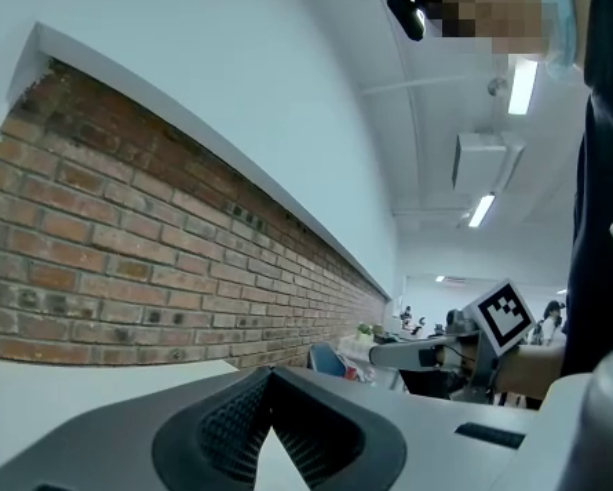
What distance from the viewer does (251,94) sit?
607 mm

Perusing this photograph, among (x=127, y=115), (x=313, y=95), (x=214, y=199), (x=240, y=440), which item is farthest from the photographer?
(x=313, y=95)

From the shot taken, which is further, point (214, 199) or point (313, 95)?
point (313, 95)

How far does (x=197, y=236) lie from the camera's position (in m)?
0.605

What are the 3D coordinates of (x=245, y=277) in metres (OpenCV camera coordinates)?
(-0.240, 0.128, 0.798)

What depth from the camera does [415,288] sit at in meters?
5.106

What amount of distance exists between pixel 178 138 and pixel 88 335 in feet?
1.995

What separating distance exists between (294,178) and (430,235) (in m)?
4.869

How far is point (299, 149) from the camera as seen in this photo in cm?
87.9

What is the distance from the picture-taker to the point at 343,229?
1.393 metres

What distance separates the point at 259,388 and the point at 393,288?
17.048ft

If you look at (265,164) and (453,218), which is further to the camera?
(453,218)

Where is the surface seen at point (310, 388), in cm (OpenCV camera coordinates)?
(0.4, 6.2, 8.0)

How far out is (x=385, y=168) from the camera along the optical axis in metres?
3.365

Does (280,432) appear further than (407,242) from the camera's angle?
No

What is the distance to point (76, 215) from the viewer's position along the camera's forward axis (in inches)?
11.80

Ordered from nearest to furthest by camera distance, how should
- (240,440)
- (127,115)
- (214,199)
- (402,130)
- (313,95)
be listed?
(240,440)
(127,115)
(214,199)
(313,95)
(402,130)

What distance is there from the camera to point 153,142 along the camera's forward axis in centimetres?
46.7

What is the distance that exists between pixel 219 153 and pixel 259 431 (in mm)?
689

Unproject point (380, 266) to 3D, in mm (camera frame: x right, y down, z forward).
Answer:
(1043, 285, 2898)

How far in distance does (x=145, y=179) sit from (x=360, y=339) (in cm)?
210.3

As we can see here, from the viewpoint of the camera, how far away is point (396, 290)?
4904 millimetres

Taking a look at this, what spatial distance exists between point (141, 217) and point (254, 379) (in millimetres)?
562
